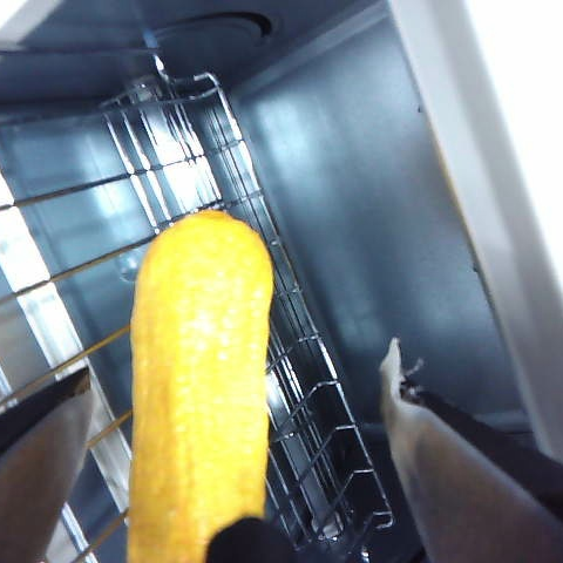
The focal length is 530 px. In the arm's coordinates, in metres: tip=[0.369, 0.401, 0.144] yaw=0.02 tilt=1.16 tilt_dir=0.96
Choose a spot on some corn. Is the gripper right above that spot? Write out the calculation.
Corn: pixel (198, 353)
Where the gripper would land: (241, 382)
Offset right in the picture ≈ 0.000 m
Offset up in the picture ≈ 0.010 m
Picture right, in the arm's axes = (cos(yaw), sin(yaw)) = (cos(0.02), sin(0.02)) = (1.000, 0.020)
Picture up, in the arm's axes = (-sin(yaw), cos(yaw)) = (-0.020, 1.000)
Move = offset right × picture right + offset up × picture up = 0.000 × (1.000, 0.020) + 0.010 × (-0.020, 1.000) = (0.000, 0.010) m
Target = tip + move = (0.369, 0.401) + (0.000, 0.010) = (0.369, 0.411) m
Distance to move = √(0.000² + 0.010²) = 0.010 m
Lined up (within 0.02 m)? 0.010 < 0.02, so yes
